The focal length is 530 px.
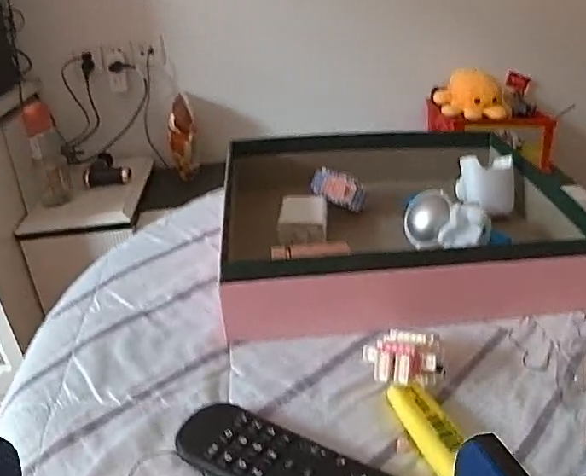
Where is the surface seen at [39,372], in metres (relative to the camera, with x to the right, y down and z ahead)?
(-0.164, 0.086, 0.306)

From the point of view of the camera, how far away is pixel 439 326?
34.1 cm

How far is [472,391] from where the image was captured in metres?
0.286

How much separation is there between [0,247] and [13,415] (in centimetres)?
90.9

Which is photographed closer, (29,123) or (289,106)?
(29,123)

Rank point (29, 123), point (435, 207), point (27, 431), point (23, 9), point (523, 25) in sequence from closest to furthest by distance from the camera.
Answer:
point (27, 431)
point (435, 207)
point (29, 123)
point (23, 9)
point (523, 25)

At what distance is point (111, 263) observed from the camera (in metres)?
0.427

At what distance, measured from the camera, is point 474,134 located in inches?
20.62

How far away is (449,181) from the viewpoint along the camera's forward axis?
0.541 meters

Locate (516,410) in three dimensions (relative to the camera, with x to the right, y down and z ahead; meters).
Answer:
(0.130, 0.095, 0.270)

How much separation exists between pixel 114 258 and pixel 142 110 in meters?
1.055

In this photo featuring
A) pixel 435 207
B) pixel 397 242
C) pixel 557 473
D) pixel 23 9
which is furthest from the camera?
pixel 23 9

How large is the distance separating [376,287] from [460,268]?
0.056 m

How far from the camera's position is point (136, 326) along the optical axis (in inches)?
13.62

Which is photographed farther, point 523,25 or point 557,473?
point 523,25

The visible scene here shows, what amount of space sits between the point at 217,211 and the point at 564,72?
1424 mm

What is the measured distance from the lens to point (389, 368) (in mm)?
273

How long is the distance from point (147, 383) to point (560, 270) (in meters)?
0.282

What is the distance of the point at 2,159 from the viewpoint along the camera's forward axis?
1079 millimetres

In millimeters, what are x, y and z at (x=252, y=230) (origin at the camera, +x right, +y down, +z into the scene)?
(-35, -6, 447)

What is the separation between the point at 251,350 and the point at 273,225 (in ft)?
0.505

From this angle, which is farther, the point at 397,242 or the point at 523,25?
the point at 523,25

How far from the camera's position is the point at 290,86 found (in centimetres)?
140.9
